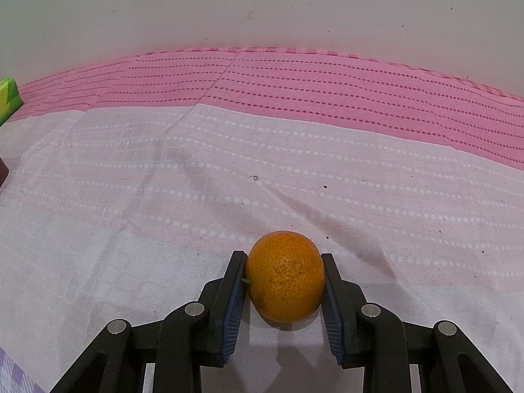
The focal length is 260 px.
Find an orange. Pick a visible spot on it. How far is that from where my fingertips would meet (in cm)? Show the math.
Where the fingertips would meet: at (282, 263), depth: about 12.9 cm
Orange: at (285, 268), depth: about 9.2 cm
Ahead = object depth - fingertip depth = 9.2 - 12.9 = -3.7 cm
Right of the fingertips: about 0.1 cm
Down from the fingertips: about -0.9 cm
Distance = sqrt(ahead^2 + right^2 + down^2) = sqrt((-3.7)^2 + 0.1^2 + (-0.9)^2) = 3.8 cm
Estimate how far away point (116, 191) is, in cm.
15.4
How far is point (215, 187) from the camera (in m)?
0.155
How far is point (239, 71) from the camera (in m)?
0.259
